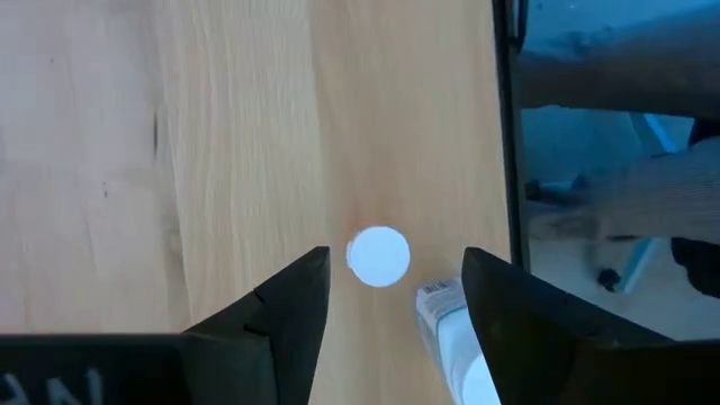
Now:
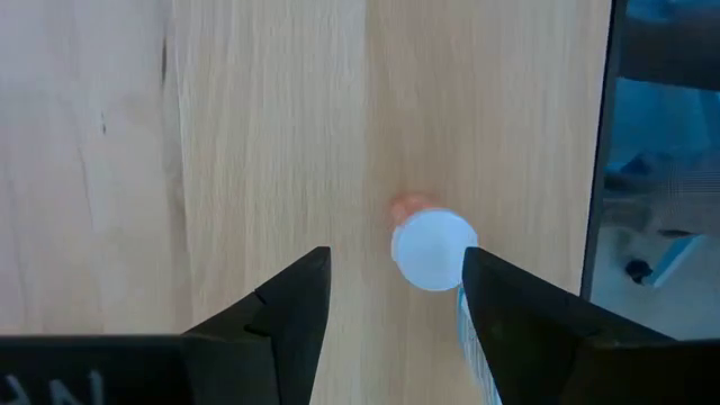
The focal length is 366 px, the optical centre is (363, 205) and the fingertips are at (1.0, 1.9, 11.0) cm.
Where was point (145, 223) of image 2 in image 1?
[144, 270]
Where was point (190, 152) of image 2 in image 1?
[185, 203]
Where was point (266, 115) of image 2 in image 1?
[244, 166]
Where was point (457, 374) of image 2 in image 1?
[423, 373]
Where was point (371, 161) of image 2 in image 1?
[330, 196]
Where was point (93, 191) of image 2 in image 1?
[96, 247]
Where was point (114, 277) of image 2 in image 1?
[116, 319]
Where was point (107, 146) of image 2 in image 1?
[108, 208]
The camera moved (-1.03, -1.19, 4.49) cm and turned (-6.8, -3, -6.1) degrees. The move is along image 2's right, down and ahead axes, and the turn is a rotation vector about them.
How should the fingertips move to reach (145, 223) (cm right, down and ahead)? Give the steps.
Match in image 1: (144, 270)
Lens distortion: small
With the camera's turn undone = (144, 270) rotated by (6.8, 3, 6.1) degrees = (168, 203)
Disparity in x = 168 − 145 = 23 px
Pixels from centre = 168 − 363 = -195 px
Depth = (focal length × move right − pixels from centre × move ahead) ÷ disparity = (366 × (-1.03) − (-195) × 4.49) ÷ 23 = (-376.98 − (-875.55)) ÷ 23 = 498.57 ÷ 23 = 21.7 cm
Right of the camera = (x − centre x) × depth ÷ focal length = (145 − 363) × 21.7 ÷ 366 = -12.9 cm
Down from the camera = (y − centre y) × depth ÷ focal length = (223 − 205) × 21.7 ÷ 366 = 1.1 cm
Offset = (right, down, depth) − fingertips = (-12.9, 1.1, 21.7) − (1.0, 1.9, 11.0) = (-13.9, -0.8, 10.7) cm
Between the fingers? no
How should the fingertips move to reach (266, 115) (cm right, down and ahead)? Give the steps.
Match in image 1: (244, 166)
Lens distortion: small
With the camera's turn undone = (244, 166) rotated by (6.8, 3, 6.1) degrees = (270, 111)
Disparity in x = 270 − 266 = 4 px, too small to triangulate
Depth ≈ 17.1 cm
Right of the camera = (x − centre x) × depth ÷ focal length = (266 − 363) × 17.1 ÷ 366 = -4.5 cm
Down from the camera = (y − centre y) × depth ÷ focal length = (115 − 205) × 17.1 ÷ 366 = -4.2 cm
Offset = (right, down, depth) − fingertips = (-4.5, -4.2, 17.1) − (1.0, 1.9, 11.0) = (-5.5, -6.1, 6.1) cm
Between the fingers? no
